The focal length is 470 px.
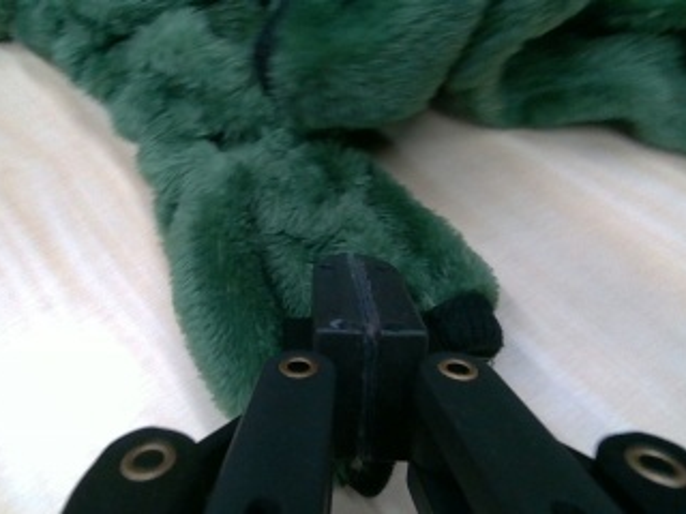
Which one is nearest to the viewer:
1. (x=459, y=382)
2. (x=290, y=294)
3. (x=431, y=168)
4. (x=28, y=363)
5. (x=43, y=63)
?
(x=459, y=382)

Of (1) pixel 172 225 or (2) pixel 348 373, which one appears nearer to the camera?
(2) pixel 348 373

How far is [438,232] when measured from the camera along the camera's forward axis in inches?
3.82

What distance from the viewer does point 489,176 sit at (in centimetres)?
13.7

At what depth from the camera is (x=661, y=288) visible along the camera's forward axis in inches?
4.81

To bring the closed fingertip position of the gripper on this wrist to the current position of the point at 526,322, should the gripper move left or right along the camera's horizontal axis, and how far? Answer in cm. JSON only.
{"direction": "right", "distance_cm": 4.6}

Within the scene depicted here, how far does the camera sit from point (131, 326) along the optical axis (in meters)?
0.12

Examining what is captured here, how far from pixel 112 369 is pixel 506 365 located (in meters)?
0.10

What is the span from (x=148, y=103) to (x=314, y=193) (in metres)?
0.06

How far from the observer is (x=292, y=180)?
106 mm

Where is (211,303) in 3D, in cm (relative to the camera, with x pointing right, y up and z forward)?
(-2.5, -0.9, 8.6)

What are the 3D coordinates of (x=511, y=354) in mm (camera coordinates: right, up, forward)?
(40, -23, 115)

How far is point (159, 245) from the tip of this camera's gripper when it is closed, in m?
0.06

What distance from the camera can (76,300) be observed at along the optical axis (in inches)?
4.79

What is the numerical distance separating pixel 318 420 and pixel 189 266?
45mm

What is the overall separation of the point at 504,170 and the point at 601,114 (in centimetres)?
3.2

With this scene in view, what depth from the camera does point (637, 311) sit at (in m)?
0.12

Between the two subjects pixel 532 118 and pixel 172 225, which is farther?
pixel 532 118

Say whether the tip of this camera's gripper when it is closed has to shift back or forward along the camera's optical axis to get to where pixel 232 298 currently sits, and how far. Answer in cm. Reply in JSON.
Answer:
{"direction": "back", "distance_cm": 2.5}

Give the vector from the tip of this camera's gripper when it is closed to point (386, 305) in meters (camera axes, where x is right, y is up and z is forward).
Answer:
(0.008, -0.002, -0.034)

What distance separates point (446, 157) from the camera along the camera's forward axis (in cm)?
14.1

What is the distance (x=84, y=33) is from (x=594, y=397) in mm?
178

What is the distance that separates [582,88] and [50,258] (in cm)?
16.0

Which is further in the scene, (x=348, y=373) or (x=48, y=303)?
(x=48, y=303)

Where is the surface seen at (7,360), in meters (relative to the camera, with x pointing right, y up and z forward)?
(-0.088, -0.027, 0.115)

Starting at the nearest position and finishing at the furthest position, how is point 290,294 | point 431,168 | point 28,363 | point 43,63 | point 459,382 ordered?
1. point 459,382
2. point 290,294
3. point 28,363
4. point 431,168
5. point 43,63

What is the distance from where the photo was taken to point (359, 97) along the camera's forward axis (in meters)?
0.12
